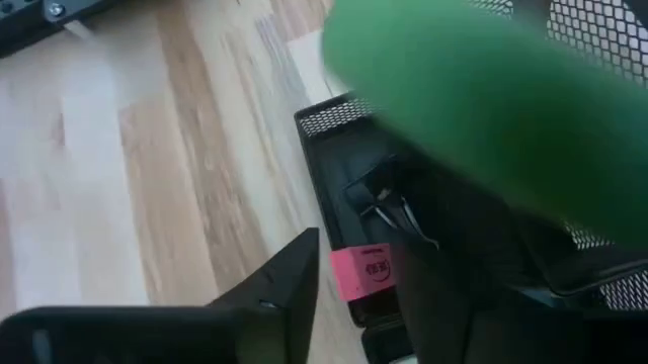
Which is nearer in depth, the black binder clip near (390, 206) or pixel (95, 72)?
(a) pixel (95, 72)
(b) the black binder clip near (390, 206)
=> (b)
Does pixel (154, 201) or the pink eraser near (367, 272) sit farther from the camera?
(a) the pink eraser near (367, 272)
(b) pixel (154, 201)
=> (b)
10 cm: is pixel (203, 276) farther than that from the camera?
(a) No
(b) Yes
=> (b)
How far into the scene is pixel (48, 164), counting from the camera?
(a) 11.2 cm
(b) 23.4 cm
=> (b)
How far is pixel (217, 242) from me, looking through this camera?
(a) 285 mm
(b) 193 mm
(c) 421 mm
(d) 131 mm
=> (b)
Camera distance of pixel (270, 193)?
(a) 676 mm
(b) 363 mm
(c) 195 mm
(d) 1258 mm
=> (c)
